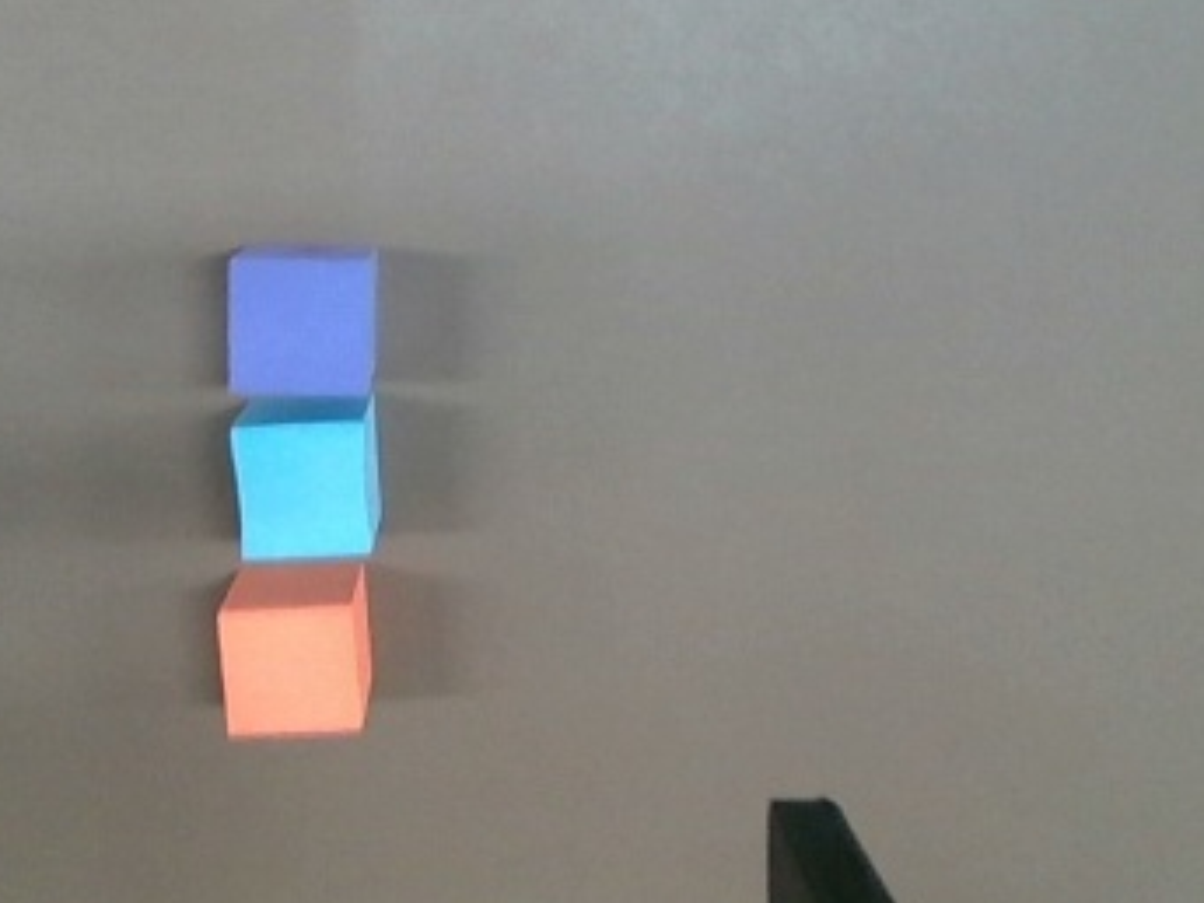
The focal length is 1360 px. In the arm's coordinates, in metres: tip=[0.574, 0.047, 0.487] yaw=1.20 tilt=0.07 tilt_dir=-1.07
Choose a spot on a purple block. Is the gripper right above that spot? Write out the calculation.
Purple block: at (299, 306)
Spot straight below the gripper: (471, 285)
Offset right in the picture ≈ -0.073 m
Offset up in the picture ≈ 0.000 m
Picture right, in the arm's axes = (cos(yaw), sin(yaw)) = (cos(1.20), sin(1.20)) = (0.362, 0.932)
Picture up, in the arm's axes = (-sin(yaw), cos(yaw)) = (-0.932, 0.362)
Move = offset right × picture right + offset up × picture up = -0.073 × (0.362, 0.932) + 0.000 × (-0.932, 0.362) = (-0.026, -0.068) m
New position = tip + move = (0.574, 0.047) + (-0.026, -0.068) = (0.548, -0.021) m
Distance to move = √((-0.026)² + (-0.068)²) = 0.073 m
Lined up (within 0.02 m)? 0.073 ≥ 0.02, so no
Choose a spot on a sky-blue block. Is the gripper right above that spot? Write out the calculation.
Sky-blue block: at (306, 456)
Spot straight below the gripper: (471, 285)
Offset right in the picture ≈ -0.071 m
Offset up in the picture ≈ -0.067 m
Picture right, in the arm's axes = (cos(yaw), sin(yaw)) = (cos(1.20), sin(1.20)) = (0.362, 0.932)
Picture up, in the arm's axes = (-sin(yaw), cos(yaw)) = (-0.932, 0.362)
Move = offset right × picture right + offset up × picture up = -0.071 × (0.362, 0.932) + (-0.067) × (-0.932, 0.362) = (0.037, -0.090) m
New position = tip + move = (0.574, 0.047) + (0.037, -0.090) = (0.611, -0.043) m
Distance to move = √(0.037² + (-0.090)²) = 0.097 m
Lined up (within 0.02 m)? 0.097 ≥ 0.02, so no
